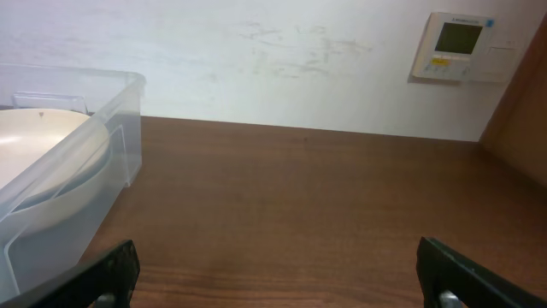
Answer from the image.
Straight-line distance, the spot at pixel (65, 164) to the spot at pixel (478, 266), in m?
0.276 m.

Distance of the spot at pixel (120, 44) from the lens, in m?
0.541 m.

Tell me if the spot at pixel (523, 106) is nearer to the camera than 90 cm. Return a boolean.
True

